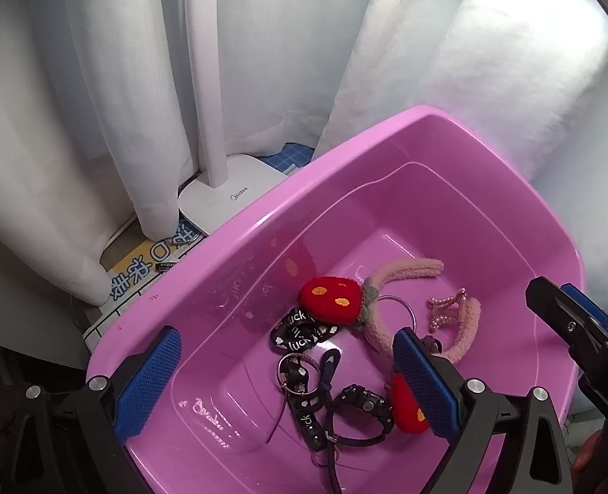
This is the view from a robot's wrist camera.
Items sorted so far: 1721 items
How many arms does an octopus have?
Eight arms
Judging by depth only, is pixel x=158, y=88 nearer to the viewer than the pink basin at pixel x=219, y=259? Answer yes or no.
no
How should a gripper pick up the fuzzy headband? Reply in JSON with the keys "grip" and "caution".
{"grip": "Pinch the soft curved band gently", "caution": "Avoid snagging the nearby cords and rings"}
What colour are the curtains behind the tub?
The curtains are white.
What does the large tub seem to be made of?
Smooth plastic
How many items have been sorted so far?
1721 items
